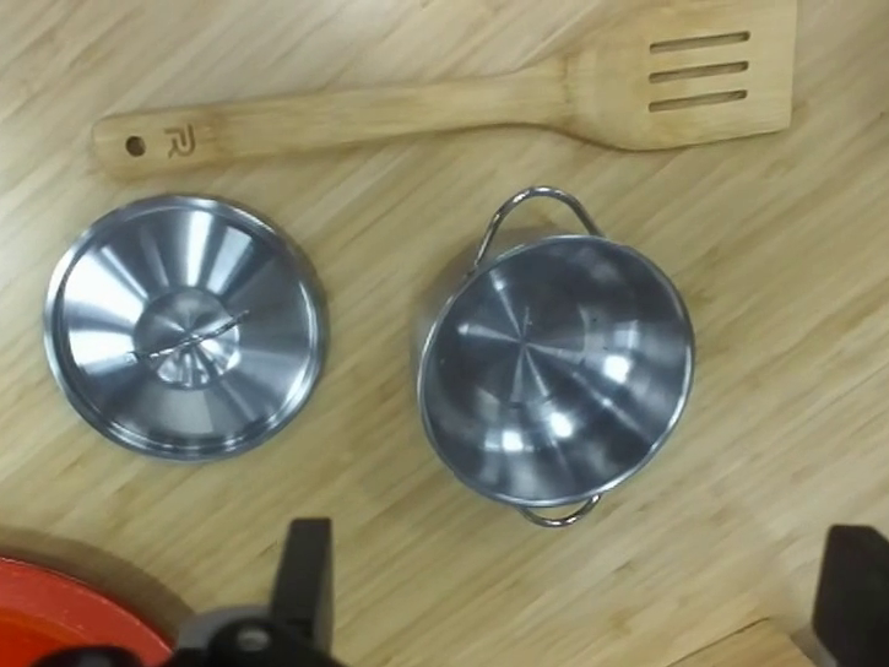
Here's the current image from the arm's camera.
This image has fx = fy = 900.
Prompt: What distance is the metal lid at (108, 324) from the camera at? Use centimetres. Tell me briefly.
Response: 38.3 cm or so.

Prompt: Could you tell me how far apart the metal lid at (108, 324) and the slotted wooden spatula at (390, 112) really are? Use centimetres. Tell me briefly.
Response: Close to 14.8 cm.

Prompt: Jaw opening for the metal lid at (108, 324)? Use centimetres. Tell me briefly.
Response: Around 11.9 cm, I'd say.

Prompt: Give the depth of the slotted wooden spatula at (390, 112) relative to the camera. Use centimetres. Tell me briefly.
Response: Roughly 36.4 cm.

